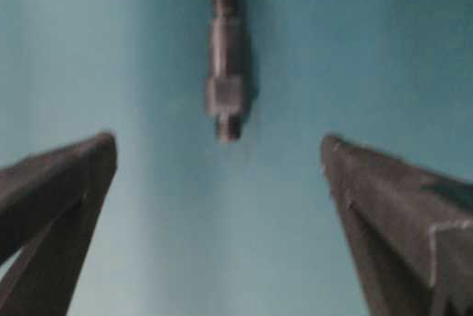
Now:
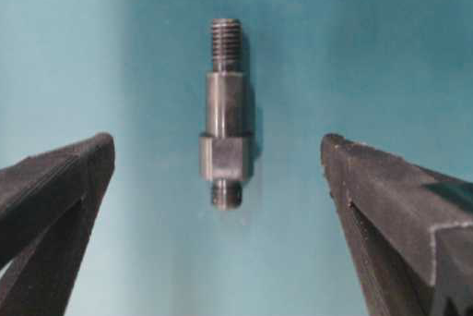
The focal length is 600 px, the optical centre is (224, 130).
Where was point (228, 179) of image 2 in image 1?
[229, 113]
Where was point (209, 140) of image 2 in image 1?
[212, 81]
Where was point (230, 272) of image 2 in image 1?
[232, 199]
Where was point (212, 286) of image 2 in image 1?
[217, 212]
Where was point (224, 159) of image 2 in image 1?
[225, 96]
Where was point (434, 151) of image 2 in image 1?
[411, 89]
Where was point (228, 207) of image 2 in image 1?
[229, 139]
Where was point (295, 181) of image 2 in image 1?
[288, 117]
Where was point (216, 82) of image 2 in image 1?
[216, 30]
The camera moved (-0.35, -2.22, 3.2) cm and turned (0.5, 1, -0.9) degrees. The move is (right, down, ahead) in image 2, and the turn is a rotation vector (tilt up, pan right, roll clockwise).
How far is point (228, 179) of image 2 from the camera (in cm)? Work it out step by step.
Same point in image 1: (229, 113)
Lens distortion: small
Without the rotation = (229, 113) rotated by (-0.5, -1, 0.9) degrees = (219, 118)
Parallax in y = 118 − 179 = -61 px
Pixels from centre = 118 − 130 = -12 px
Depth = (focal length × move down − pixels from centre × move ahead) / parallax = (600 × (-2.22) − (-12) × 3.2) / (-61) = (-1332 − (-38.4)) / (-61) = -1293.6 / (-61) = 21.2 cm
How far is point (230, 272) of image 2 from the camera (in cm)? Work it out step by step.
Same point in image 1: (232, 199)
Lens distortion: small
Without the rotation = (232, 199) rotated by (-0.5, -1, 0.9) degrees = (220, 204)
Parallax in y = 204 − 272 = -68 px
Pixels from centre = 204 − 130 = 74 px
Depth = (focal length × move down − pixels from centre × move ahead) / parallax = (600 × (-2.22) − 74 × 3.2) / (-68) = (-1332 − 236.8) / (-68) = -1568.8 / (-68) = 23.1 cm
